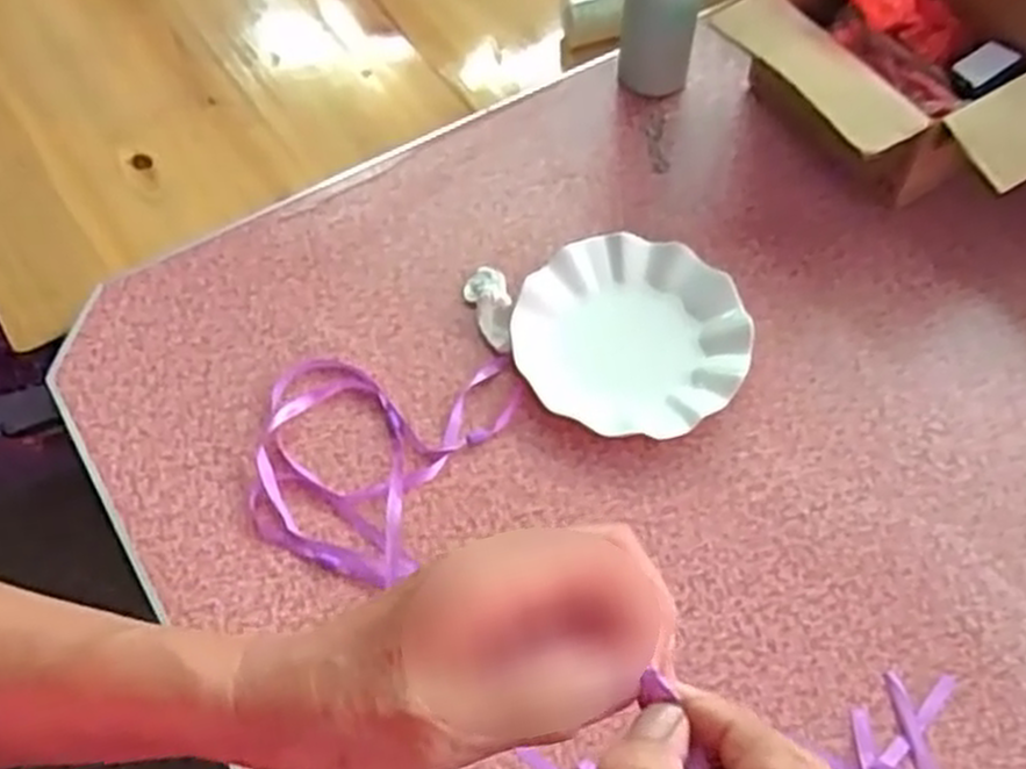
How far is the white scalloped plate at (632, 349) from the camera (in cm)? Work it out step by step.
Endpoints: (510, 336), (754, 336)
True size: about 19.5 cm
Apparent size = 754 - 510 = 244 px
Focal length: about 920 px
Distance = focal length * true size / apparent size = 920 * 19.5 / 244 = 73.5 cm
